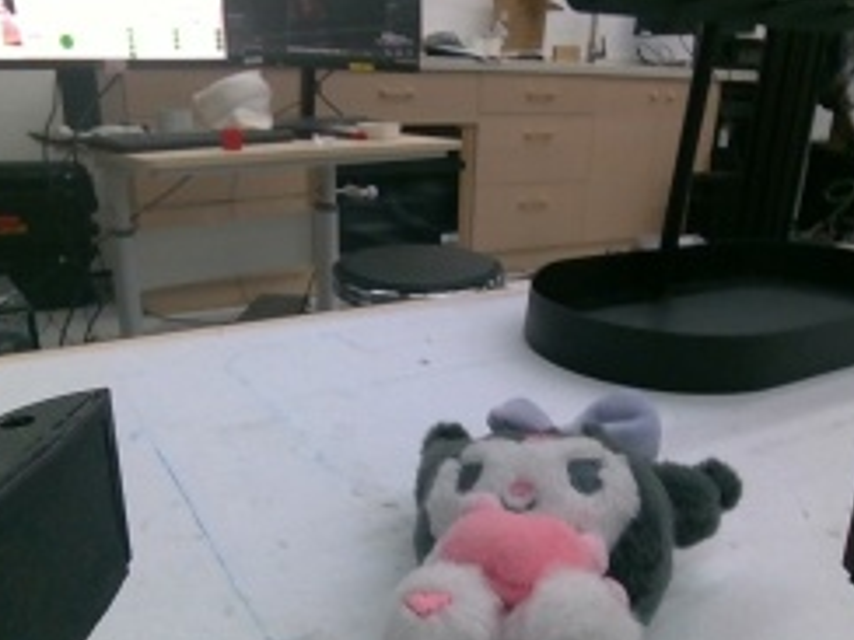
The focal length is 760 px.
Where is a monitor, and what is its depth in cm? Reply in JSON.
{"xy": [323, 15], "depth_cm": 183.8}
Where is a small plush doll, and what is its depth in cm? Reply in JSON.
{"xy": [547, 592], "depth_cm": 13.1}
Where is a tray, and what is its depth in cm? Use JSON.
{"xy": [722, 340], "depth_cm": 34.5}
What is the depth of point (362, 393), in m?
0.348
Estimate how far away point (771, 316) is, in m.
0.478
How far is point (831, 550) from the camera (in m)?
0.235
